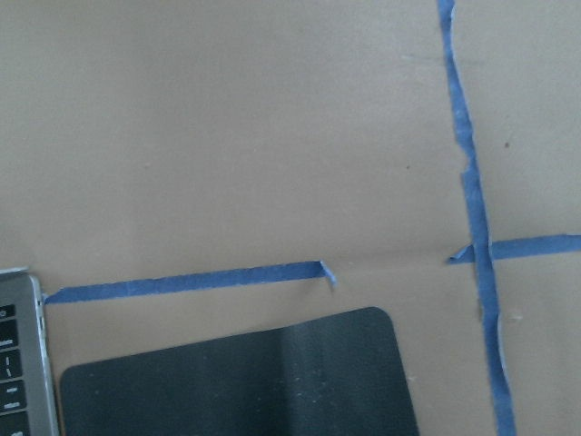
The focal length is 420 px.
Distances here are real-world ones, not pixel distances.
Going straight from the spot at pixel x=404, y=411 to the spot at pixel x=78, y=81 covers 31 centimeters.
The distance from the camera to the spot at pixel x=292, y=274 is 27 centimeters.
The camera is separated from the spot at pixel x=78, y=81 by 29 centimeters.
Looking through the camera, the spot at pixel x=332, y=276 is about 26 centimeters away.
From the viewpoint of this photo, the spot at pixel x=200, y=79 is 28 centimeters away.
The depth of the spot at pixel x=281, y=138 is 28 centimeters.
